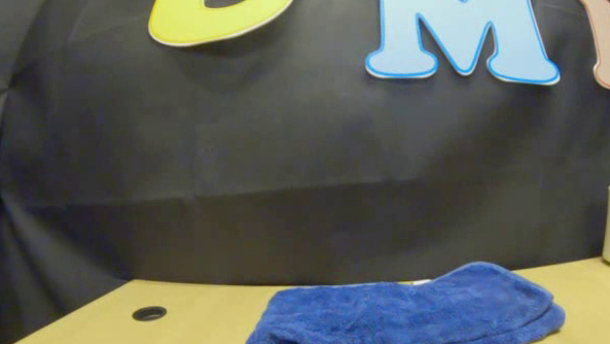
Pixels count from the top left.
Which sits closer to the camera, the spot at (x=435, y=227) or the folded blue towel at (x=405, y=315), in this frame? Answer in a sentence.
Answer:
The closer one is the folded blue towel at (x=405, y=315).
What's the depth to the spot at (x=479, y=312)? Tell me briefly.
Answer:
About 0.308 m from the camera.
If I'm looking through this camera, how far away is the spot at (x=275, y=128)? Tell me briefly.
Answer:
Around 0.561 m.
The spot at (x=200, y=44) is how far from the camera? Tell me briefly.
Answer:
Approximately 0.579 m.
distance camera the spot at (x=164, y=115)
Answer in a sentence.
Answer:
I'd say 0.583 m.
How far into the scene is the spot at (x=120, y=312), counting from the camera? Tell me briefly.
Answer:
Close to 0.446 m.
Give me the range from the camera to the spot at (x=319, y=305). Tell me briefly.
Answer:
Roughly 0.403 m from the viewpoint.
